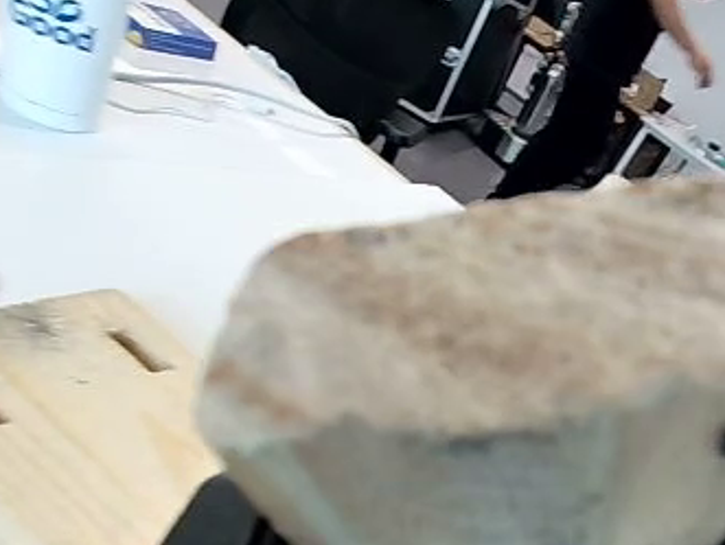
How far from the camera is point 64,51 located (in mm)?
580

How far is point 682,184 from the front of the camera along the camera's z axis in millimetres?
59

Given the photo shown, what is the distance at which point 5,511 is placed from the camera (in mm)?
273

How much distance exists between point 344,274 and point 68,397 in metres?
0.310

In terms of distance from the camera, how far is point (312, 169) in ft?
2.542

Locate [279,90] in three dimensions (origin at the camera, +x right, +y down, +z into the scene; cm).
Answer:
(-9.8, -22.4, 95.0)

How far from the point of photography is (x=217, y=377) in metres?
0.059

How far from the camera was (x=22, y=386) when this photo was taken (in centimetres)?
33.1

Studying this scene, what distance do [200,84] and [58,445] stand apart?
0.594m

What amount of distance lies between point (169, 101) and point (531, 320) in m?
0.750

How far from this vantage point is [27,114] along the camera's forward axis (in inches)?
23.74

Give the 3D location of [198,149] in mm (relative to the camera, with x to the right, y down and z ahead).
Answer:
(-145, -107, 691)

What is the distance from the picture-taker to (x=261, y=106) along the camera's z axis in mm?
872

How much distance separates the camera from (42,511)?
27.9cm

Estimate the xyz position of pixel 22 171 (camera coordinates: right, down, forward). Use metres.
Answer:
(-0.225, -0.062, 0.533)
